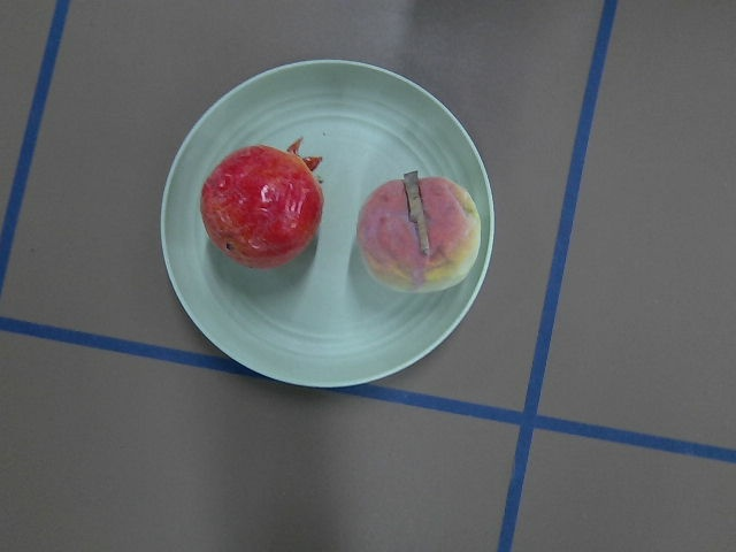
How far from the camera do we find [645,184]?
401mm

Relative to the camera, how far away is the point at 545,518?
0.40 metres

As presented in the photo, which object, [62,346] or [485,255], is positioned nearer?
[485,255]

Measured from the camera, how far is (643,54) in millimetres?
403

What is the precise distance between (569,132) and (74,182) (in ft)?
1.23

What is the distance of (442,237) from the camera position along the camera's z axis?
12.63 inches

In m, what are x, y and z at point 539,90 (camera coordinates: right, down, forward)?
(0.130, -0.139, 0.401)

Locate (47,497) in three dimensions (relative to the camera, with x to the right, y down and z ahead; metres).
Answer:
(-0.236, 0.165, 0.389)

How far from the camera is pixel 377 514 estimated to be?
39.3 cm

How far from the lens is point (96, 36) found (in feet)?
1.30

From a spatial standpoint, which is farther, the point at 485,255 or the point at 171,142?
the point at 171,142

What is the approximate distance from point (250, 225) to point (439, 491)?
24.0cm

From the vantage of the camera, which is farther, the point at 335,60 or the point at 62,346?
the point at 62,346

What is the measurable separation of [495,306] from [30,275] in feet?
1.14

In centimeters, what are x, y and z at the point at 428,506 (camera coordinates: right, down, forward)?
(4.5, 17.3, 39.4)

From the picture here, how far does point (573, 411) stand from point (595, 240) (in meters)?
0.13

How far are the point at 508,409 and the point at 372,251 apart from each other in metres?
0.17

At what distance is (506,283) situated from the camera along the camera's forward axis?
0.40 metres

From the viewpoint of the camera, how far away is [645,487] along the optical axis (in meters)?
0.40

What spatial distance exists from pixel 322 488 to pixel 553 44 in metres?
0.38

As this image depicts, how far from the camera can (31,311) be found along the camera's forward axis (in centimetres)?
39.1
